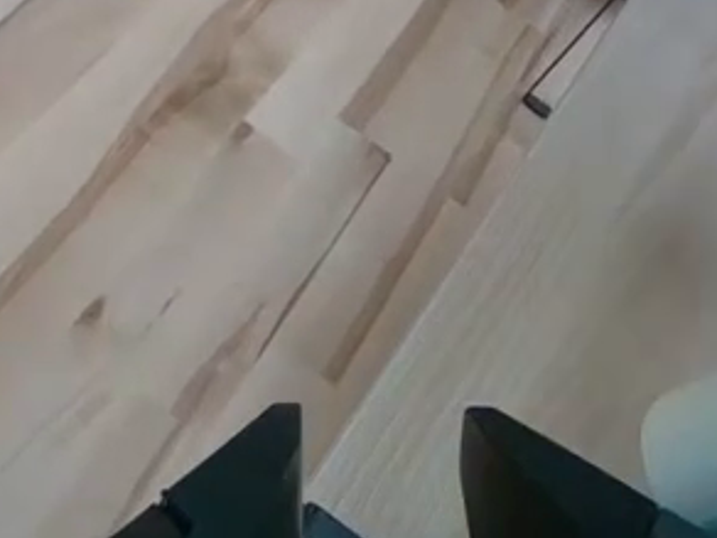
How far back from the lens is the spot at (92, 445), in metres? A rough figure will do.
0.37 m.
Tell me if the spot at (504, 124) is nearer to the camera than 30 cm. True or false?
false
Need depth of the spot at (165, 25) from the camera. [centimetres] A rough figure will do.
Estimated at 49 cm.
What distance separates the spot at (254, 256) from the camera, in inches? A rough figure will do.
18 in.
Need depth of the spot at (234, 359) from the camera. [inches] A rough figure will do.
Close to 17 in.
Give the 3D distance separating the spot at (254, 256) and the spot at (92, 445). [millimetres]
138 mm or so.
